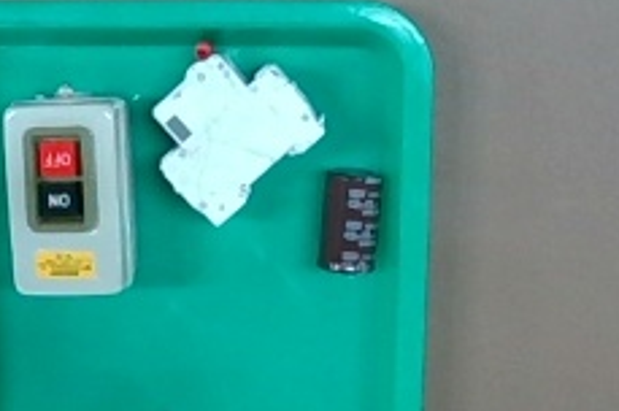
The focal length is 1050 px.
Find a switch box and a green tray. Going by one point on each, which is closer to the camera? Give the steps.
Switch box: pixel (68, 155), depth ≈ 51.9 cm
Green tray: pixel (285, 366), depth ≈ 57.2 cm
Compare the depths: 51.9 < 57.2
Closer to the camera: switch box
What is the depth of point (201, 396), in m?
0.581
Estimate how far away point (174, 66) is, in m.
0.549
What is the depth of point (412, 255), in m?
0.535
